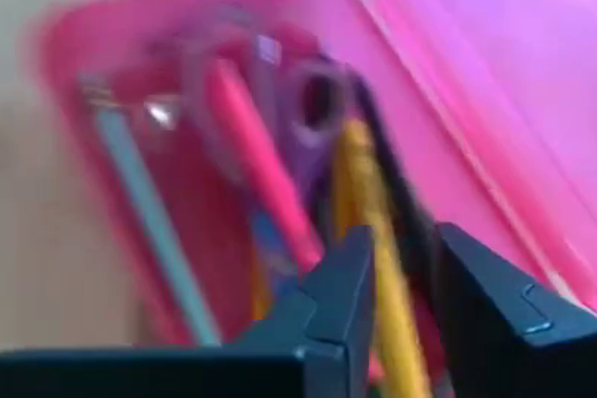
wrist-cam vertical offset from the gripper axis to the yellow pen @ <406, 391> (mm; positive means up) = -64
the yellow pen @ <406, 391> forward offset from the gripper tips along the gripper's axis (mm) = 19
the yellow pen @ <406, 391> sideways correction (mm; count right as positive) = 6
